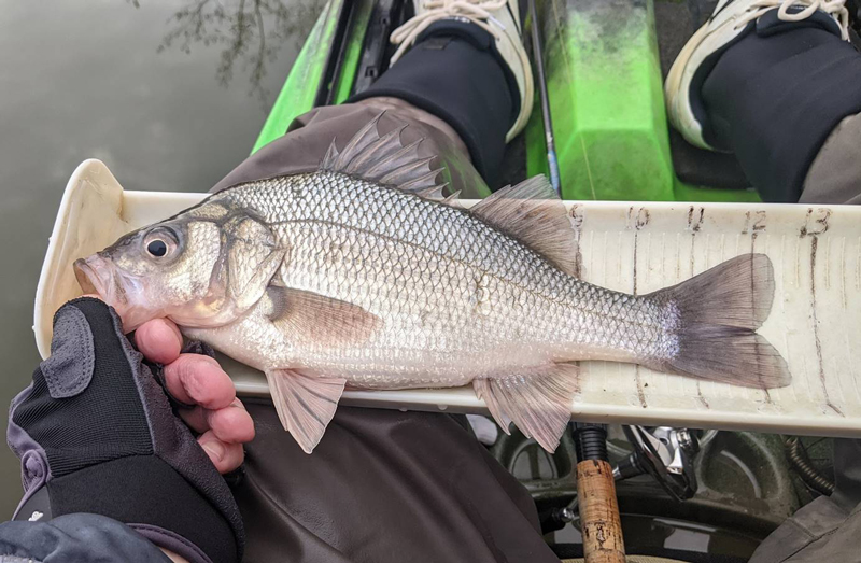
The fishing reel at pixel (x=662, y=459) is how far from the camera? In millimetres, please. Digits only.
414

